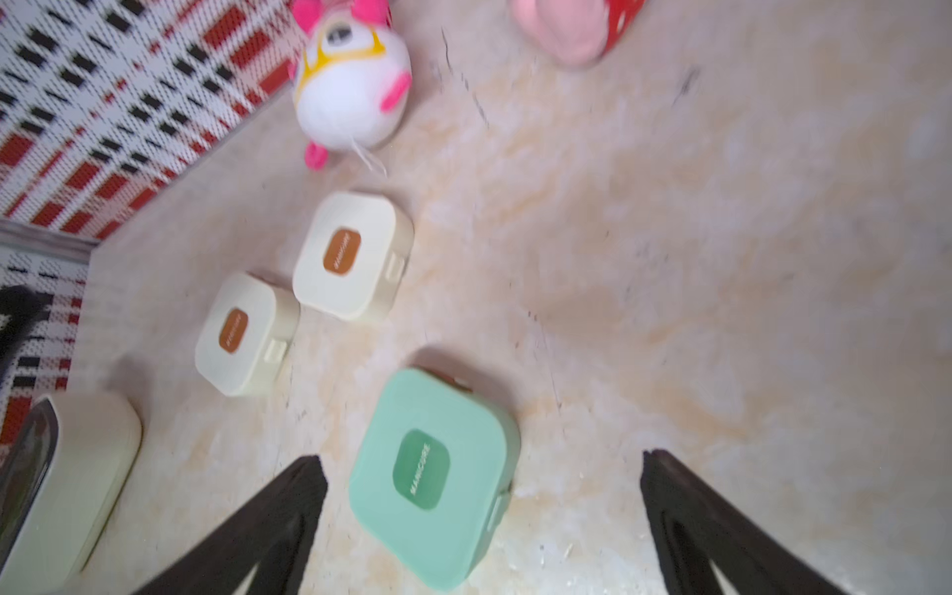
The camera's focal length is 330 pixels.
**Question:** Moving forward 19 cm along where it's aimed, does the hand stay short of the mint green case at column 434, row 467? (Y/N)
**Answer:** N.

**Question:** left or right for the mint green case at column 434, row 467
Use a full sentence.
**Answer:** In this image, the mint green case at column 434, row 467 sits on the gripper's left.

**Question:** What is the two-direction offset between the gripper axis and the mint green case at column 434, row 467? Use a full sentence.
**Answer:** The alignment correction needed for the mint green case at column 434, row 467 in the end effector's frame is 3.0 cm left and 11.0 cm down.

